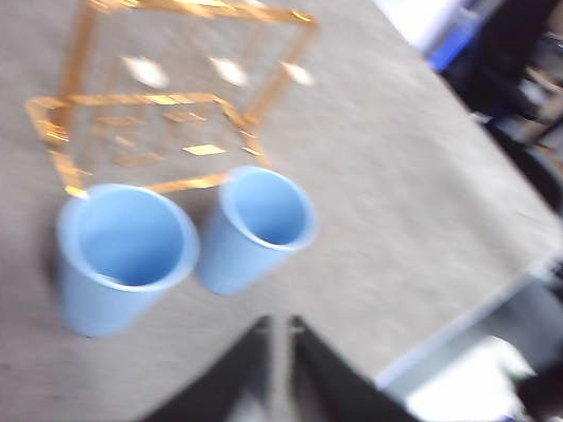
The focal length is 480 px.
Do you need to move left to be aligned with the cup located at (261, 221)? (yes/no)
Yes
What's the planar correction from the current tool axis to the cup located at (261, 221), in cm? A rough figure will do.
2 centimeters to the left; 8 centimeters down
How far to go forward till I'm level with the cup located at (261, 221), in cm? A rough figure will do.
Roughly 32 centimeters
